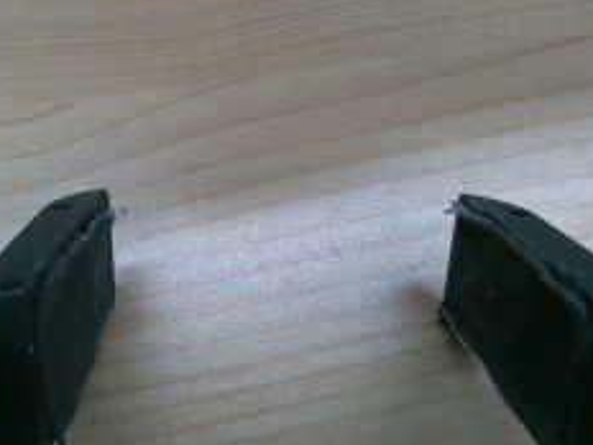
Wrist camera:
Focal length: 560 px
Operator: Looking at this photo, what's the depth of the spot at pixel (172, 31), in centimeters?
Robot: 13.8
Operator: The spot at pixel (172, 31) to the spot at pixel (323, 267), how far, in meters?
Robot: 0.073
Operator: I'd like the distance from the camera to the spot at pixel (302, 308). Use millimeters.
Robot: 108
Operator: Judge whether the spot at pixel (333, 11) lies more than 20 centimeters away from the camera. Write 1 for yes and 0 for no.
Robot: 0
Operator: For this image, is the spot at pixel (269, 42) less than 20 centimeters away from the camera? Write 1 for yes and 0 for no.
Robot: 1
